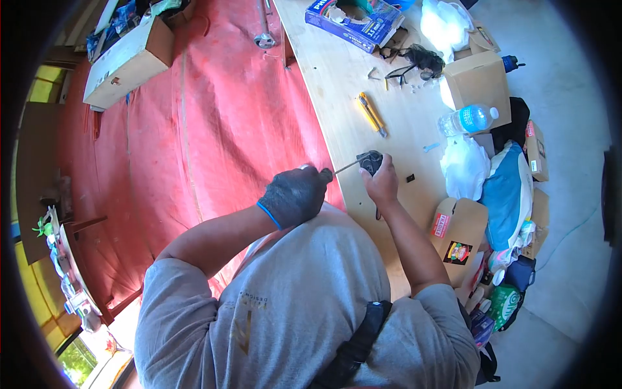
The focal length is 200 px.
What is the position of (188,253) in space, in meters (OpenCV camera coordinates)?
(-0.205, 0.092, 0.266)

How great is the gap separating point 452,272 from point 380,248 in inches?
11.51

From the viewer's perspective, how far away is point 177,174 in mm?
1204

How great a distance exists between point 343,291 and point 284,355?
0.122 m

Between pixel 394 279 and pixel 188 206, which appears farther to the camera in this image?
pixel 188 206

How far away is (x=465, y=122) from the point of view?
427 millimetres

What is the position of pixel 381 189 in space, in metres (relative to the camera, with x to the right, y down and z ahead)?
(0.163, -0.017, 0.470)

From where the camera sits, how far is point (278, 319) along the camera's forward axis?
175mm

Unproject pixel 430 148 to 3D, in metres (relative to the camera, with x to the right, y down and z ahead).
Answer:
(0.393, -0.163, 0.579)

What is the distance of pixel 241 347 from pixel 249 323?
0.100 feet

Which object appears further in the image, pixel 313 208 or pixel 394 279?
pixel 394 279

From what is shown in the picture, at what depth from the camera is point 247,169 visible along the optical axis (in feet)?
4.102

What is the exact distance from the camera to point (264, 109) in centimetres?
118.6

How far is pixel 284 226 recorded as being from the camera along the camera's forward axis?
0.337 meters

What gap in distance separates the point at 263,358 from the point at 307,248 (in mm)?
185

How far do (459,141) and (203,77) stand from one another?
62.16 inches

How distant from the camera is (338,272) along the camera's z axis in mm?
269

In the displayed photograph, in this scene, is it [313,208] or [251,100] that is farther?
[251,100]

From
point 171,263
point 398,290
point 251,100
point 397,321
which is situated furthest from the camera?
point 251,100

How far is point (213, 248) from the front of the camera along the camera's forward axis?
28.8cm

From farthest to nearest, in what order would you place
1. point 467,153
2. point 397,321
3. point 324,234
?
point 467,153, point 324,234, point 397,321

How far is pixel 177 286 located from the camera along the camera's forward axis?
197mm

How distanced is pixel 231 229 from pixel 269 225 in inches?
2.56
